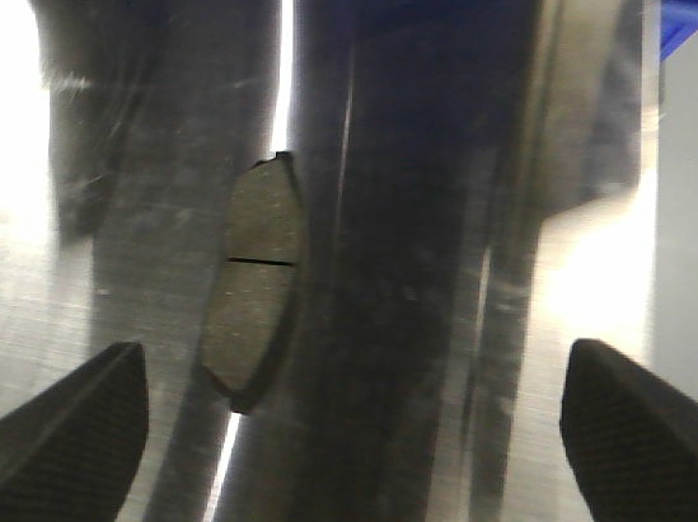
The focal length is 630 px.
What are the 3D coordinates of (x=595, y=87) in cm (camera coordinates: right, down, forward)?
(11.6, -8.2, 29.2)

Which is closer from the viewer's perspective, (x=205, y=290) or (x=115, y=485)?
(x=115, y=485)

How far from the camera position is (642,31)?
297 millimetres

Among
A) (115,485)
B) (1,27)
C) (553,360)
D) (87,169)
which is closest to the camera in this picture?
(115,485)

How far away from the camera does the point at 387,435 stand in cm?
26.1

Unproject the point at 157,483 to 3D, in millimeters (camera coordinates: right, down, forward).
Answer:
(-79, 92, 268)

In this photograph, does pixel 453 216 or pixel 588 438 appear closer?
pixel 588 438

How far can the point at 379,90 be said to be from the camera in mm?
306

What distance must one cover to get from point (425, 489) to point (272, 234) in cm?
12.3

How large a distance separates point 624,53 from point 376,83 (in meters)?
0.12

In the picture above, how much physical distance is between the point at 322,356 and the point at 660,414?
19.2cm

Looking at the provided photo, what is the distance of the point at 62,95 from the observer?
1.078ft

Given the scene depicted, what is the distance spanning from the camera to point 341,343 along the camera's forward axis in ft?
0.90

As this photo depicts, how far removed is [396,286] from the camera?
0.28 meters

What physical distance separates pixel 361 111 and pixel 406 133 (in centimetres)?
2.5

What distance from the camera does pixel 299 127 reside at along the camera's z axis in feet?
1.00

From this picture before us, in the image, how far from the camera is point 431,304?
0.895 ft

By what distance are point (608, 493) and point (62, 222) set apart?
0.28 metres

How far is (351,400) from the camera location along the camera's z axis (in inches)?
10.48

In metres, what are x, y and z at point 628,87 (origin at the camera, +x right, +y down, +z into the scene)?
(0.130, -0.081, 0.289)

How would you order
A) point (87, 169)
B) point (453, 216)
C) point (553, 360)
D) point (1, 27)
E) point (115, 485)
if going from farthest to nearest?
point (1, 27)
point (87, 169)
point (453, 216)
point (553, 360)
point (115, 485)

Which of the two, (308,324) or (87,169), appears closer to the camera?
(308,324)
